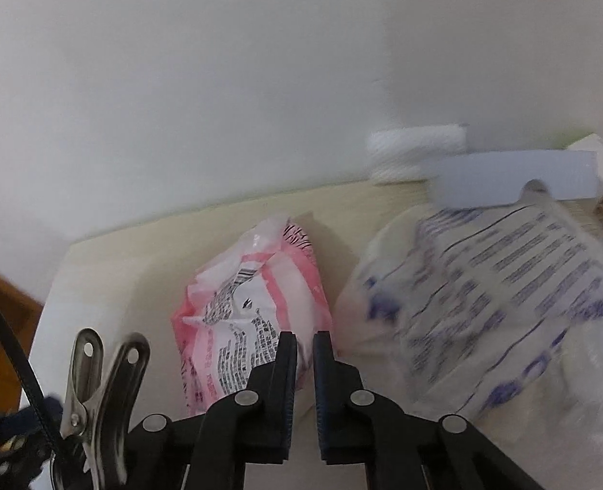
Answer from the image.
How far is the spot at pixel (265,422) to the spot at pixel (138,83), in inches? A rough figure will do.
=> 9
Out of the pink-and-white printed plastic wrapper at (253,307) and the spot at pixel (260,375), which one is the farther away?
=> pink-and-white printed plastic wrapper at (253,307)
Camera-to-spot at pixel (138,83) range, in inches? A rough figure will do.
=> 7
